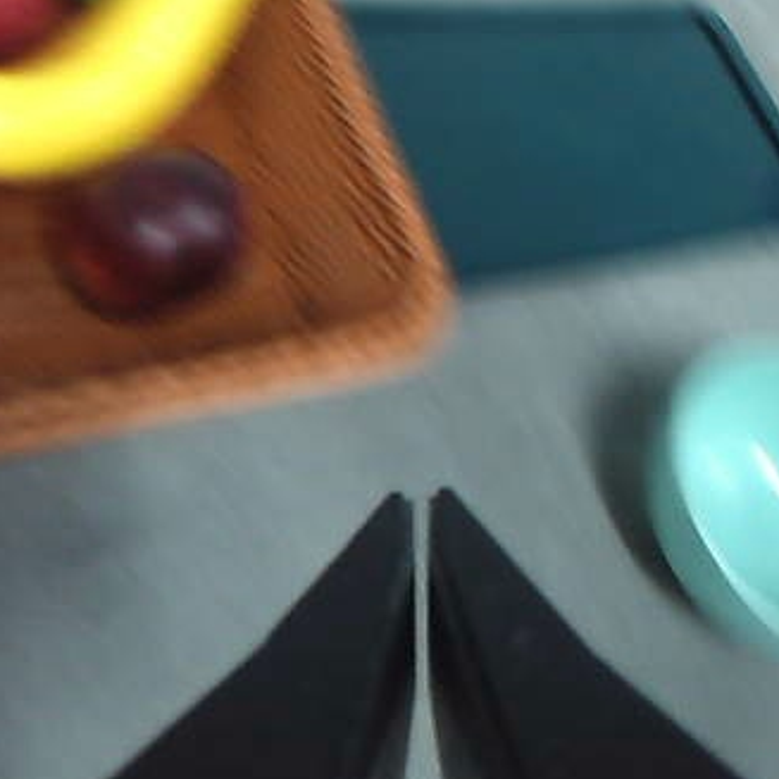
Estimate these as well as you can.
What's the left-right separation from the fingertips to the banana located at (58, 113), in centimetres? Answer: left: 12.6
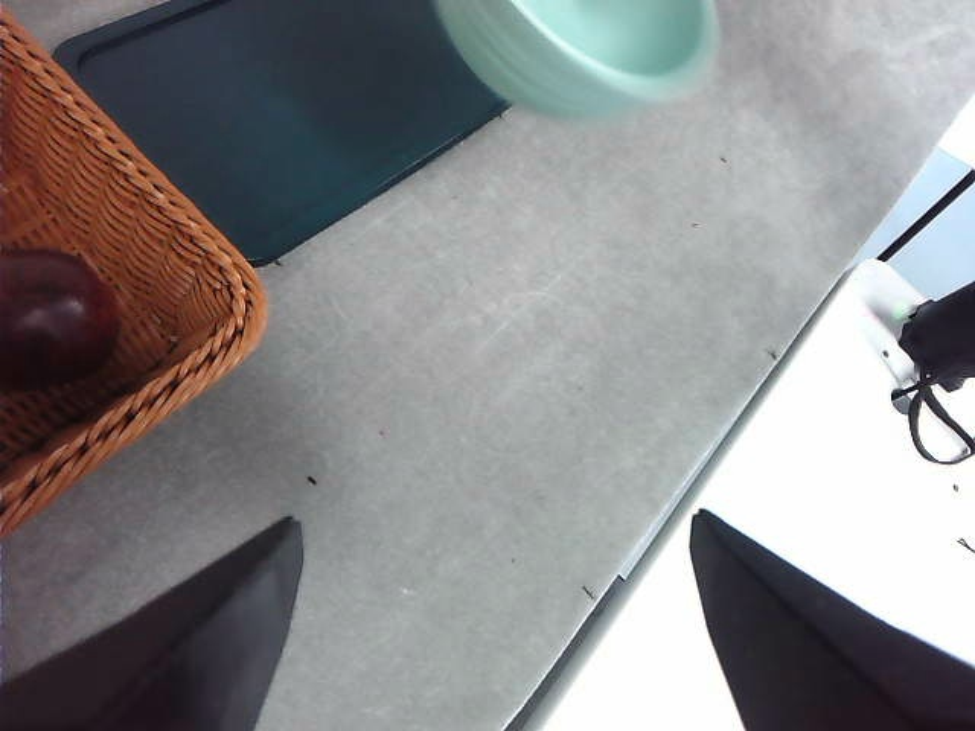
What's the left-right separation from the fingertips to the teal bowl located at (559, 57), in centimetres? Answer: right: 2.4
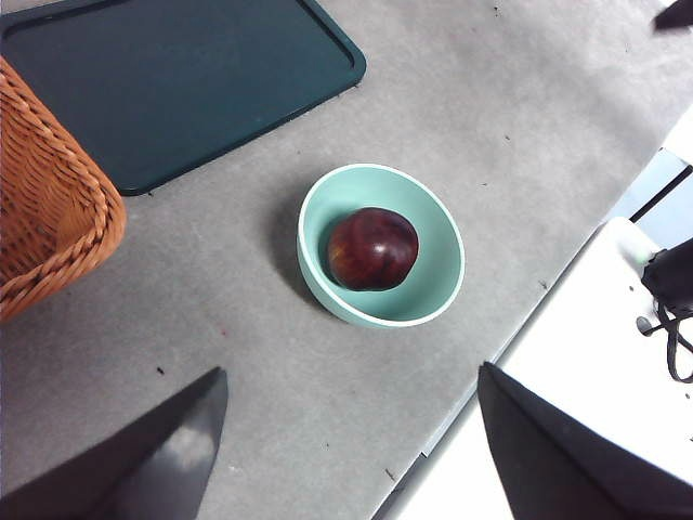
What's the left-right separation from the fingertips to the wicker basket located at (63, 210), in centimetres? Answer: left: 16.5
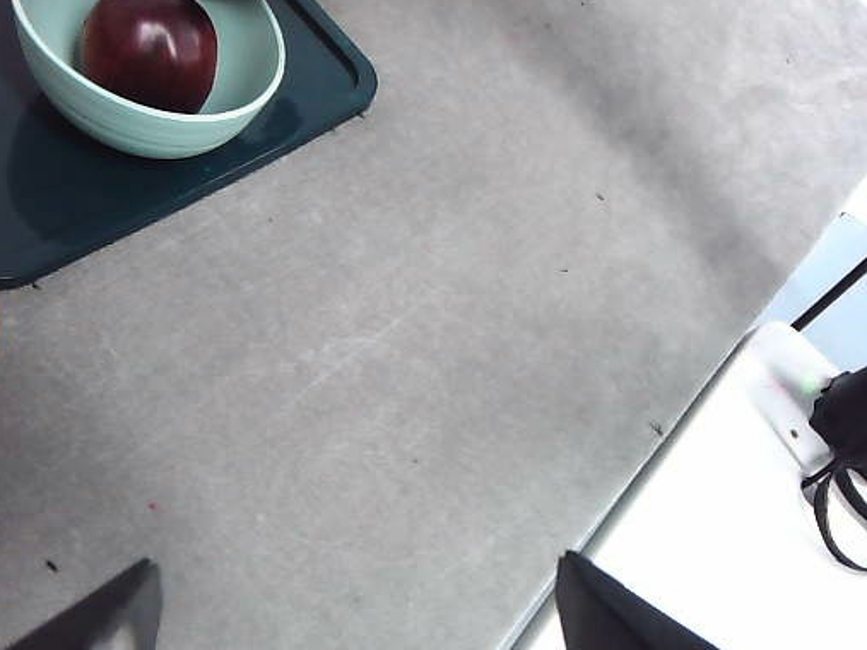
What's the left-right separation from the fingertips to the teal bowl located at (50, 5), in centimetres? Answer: left: 14.4
